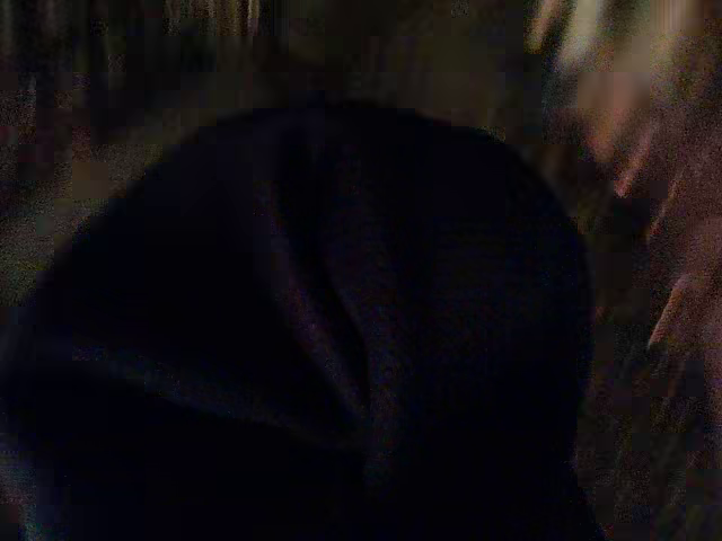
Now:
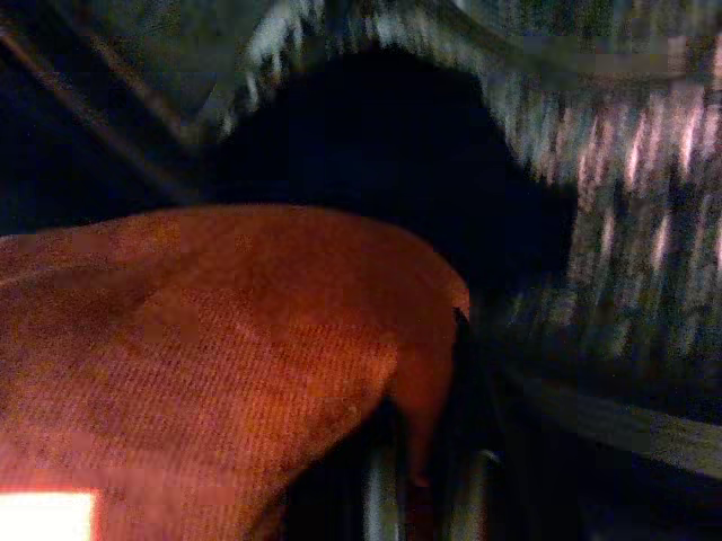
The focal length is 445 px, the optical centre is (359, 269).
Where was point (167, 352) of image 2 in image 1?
moved
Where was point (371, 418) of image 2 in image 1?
moved
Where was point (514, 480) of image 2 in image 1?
on the gripper
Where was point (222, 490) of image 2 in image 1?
out of view
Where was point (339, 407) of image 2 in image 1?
moved
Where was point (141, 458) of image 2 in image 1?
moved
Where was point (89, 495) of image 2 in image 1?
out of view
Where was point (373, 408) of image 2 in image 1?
moved
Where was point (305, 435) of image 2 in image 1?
moved
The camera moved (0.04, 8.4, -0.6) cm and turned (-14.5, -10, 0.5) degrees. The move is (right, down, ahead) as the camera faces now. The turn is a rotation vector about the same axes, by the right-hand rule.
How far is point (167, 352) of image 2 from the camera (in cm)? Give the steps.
In image 1: it moved, so can't triangulate
Estimated depth ≈ 7.2 cm
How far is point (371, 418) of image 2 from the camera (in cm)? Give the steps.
In image 1: it moved, so can't triangulate
Estimated depth ≈ 7.5 cm
